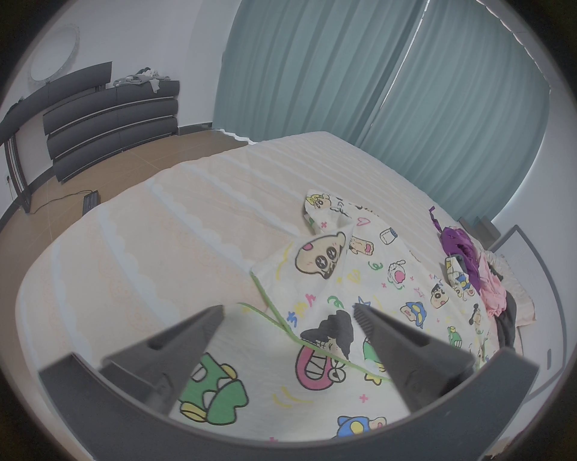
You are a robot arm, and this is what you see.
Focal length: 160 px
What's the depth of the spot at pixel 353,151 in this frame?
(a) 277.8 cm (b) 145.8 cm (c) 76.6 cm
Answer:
c
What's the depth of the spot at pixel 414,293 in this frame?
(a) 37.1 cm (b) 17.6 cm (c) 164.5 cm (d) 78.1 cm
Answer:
b
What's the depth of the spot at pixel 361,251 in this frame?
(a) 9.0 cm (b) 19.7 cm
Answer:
b
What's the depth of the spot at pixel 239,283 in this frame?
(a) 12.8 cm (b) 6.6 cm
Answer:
a
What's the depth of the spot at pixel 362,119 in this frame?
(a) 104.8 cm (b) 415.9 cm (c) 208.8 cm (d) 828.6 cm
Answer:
a
